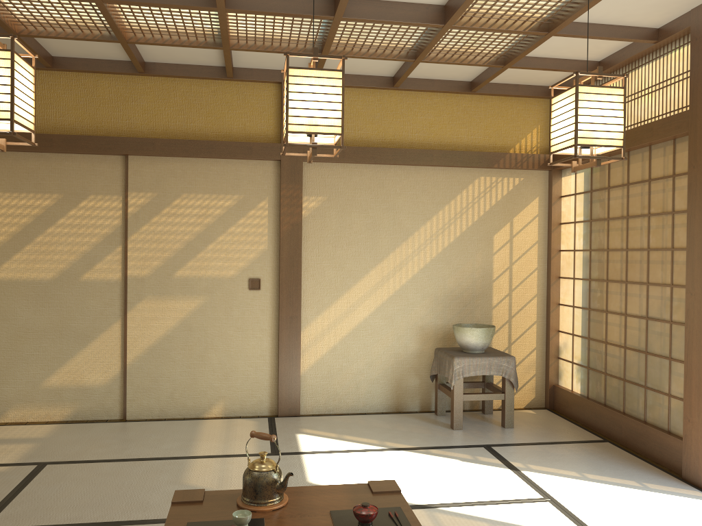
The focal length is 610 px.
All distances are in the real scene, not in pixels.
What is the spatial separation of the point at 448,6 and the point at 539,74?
5.68 feet

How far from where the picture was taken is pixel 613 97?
248 cm

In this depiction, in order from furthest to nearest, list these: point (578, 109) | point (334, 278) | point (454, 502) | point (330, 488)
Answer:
point (334, 278) → point (454, 502) → point (330, 488) → point (578, 109)

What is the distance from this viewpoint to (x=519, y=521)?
323 cm

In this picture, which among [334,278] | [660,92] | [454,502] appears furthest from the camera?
[334,278]

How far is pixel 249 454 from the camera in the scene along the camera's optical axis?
4.25m

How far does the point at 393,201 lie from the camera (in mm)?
5470

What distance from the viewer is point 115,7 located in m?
3.83

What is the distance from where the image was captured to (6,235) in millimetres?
4985

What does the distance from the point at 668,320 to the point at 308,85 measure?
3193mm

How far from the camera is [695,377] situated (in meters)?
3.79

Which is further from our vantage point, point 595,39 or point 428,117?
point 428,117

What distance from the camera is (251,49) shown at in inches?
175

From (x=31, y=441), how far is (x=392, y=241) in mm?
3276

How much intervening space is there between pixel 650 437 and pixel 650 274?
1.15 meters

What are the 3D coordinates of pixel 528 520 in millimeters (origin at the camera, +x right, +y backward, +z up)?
(949, -3244, -1373)

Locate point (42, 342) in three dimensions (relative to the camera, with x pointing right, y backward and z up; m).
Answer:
(-2.56, -5.04, -0.66)

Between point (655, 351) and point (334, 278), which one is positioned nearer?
point (655, 351)

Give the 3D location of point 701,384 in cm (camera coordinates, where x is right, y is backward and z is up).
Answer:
(215, -373, -75)

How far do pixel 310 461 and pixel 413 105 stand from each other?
10.5 feet

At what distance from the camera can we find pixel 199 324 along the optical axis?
522cm

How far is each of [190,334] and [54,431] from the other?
126 centimetres

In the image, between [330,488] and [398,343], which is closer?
[330,488]
